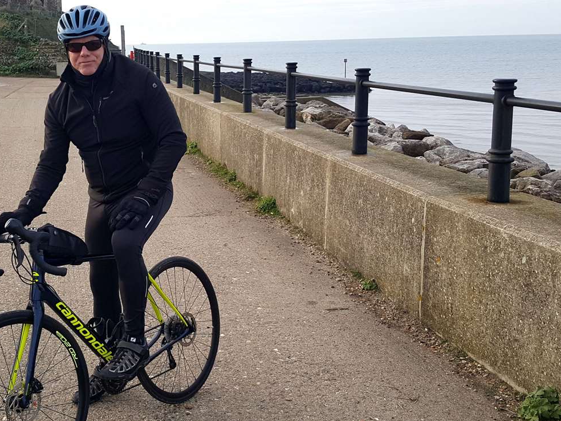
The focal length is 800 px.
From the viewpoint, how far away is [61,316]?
3324 millimetres

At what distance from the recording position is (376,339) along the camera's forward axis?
4.98 metres

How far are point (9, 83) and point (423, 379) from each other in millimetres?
30696

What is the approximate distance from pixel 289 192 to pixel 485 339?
12.4 ft

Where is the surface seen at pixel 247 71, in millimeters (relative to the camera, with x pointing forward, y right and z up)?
(10690, -454, 1868)

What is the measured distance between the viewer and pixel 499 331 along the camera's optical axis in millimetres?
4298

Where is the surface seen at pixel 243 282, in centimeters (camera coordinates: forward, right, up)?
(608, -28, -55)

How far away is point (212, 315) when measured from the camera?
14.2 feet

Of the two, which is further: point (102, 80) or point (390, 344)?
point (390, 344)

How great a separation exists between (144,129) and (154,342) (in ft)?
3.48

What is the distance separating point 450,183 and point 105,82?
2768 millimetres

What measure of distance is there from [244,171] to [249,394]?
5.83 metres

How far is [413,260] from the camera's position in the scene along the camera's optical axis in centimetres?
523

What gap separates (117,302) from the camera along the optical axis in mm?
3847

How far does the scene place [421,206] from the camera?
511 cm

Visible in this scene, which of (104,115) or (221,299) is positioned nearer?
(104,115)

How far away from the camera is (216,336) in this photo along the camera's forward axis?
4.36 meters

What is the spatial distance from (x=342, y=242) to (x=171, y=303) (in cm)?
264

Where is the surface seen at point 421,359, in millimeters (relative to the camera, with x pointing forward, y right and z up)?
(4687, 792, -850)

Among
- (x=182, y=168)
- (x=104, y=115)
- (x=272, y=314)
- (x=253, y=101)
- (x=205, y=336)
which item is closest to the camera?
(x=104, y=115)

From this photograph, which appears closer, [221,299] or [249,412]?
[249,412]

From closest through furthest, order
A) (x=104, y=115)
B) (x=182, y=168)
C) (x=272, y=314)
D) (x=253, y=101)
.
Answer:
(x=104, y=115) → (x=272, y=314) → (x=182, y=168) → (x=253, y=101)

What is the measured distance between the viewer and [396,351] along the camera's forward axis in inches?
189
